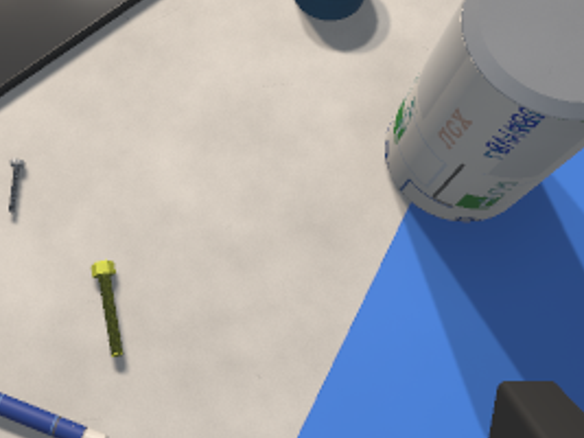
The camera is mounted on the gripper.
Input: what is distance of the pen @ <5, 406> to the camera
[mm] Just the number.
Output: 324
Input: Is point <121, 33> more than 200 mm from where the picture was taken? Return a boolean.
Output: True
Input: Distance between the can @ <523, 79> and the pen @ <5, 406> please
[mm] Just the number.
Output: 237
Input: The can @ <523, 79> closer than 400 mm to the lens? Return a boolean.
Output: True
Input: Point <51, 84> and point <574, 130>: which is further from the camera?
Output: point <51, 84>
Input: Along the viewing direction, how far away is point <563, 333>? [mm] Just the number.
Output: 374
